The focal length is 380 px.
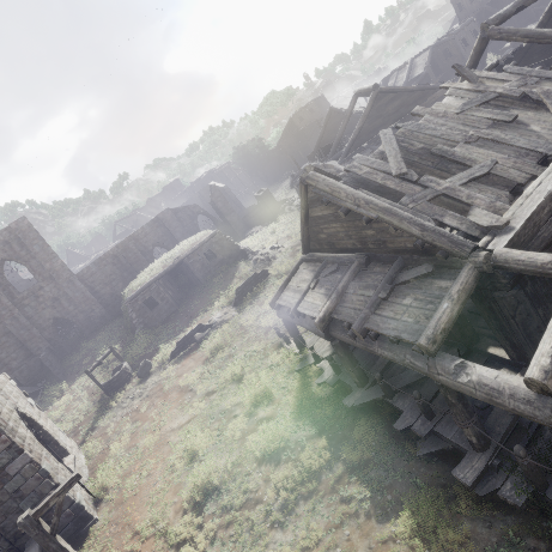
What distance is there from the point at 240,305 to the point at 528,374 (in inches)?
746

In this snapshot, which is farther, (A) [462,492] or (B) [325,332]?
(B) [325,332]

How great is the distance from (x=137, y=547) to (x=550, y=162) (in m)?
15.6

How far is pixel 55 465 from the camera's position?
571 inches

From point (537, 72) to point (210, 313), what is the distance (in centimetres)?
2022

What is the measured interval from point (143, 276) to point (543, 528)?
25981 millimetres

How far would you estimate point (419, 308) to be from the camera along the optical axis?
343 inches

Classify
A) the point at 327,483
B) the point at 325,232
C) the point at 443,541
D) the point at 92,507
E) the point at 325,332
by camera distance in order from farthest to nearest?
1. the point at 92,507
2. the point at 325,232
3. the point at 325,332
4. the point at 327,483
5. the point at 443,541

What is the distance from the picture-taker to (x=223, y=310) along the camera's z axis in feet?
77.9

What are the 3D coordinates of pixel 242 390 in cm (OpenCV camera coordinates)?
(-138, 464, 1592)

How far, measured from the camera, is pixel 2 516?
41.6 feet

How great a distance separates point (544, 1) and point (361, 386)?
50.8m

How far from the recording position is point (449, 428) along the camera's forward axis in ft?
30.1

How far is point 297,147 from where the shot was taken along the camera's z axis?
73434 millimetres

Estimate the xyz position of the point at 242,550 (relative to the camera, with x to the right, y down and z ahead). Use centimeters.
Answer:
(-83, 673, 986)

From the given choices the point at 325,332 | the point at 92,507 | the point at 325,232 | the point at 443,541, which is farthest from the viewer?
the point at 92,507

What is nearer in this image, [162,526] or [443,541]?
[443,541]

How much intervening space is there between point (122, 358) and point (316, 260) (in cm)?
1550

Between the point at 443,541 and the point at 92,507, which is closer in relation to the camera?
the point at 443,541

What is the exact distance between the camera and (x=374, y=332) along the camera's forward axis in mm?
9521

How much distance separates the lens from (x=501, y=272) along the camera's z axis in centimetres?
787

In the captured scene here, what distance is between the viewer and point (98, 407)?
22.1 metres

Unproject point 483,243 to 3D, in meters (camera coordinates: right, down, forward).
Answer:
(4.50, -0.73, 8.31)
